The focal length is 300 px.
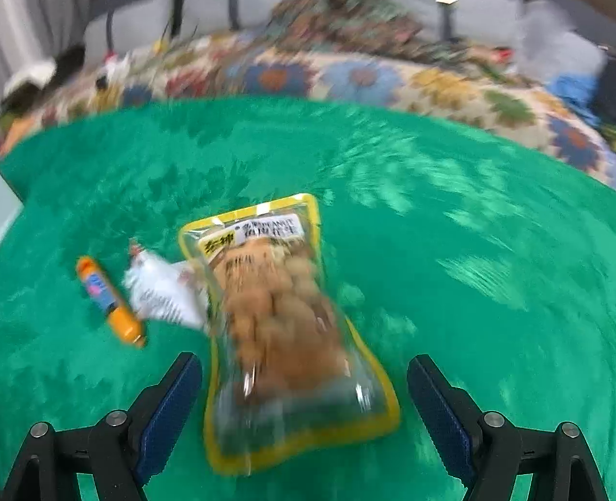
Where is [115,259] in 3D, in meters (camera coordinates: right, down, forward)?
(-0.146, 0.004, 0.192)

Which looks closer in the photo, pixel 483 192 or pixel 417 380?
pixel 417 380

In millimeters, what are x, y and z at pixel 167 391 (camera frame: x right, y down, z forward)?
(-44, 43, 78)

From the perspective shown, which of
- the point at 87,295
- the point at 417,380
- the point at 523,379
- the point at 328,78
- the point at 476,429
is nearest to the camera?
the point at 476,429

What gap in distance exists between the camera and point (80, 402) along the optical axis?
0.426 ft

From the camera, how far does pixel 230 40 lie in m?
0.746

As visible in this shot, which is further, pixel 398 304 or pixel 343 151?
pixel 343 151

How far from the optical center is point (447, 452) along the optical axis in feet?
0.218

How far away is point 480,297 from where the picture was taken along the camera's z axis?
0.160m

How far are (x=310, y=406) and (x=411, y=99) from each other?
55.6cm

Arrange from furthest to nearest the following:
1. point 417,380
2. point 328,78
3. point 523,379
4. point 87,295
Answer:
1. point 328,78
2. point 87,295
3. point 523,379
4. point 417,380

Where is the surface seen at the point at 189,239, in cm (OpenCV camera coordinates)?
(-7.1, -0.8, 17.0)

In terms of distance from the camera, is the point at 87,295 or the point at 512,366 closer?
the point at 512,366

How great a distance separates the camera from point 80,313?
167 millimetres

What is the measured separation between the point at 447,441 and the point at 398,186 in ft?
0.599

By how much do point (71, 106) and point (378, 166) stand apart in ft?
3.454

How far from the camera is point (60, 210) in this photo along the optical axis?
0.775ft

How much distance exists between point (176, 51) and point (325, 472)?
1109 millimetres

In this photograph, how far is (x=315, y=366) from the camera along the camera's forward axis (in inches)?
5.06

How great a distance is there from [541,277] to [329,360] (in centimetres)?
16.4

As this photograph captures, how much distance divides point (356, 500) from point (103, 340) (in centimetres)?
17.7

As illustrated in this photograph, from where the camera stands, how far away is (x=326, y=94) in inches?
20.98

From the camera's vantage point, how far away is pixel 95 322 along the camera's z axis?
162 mm
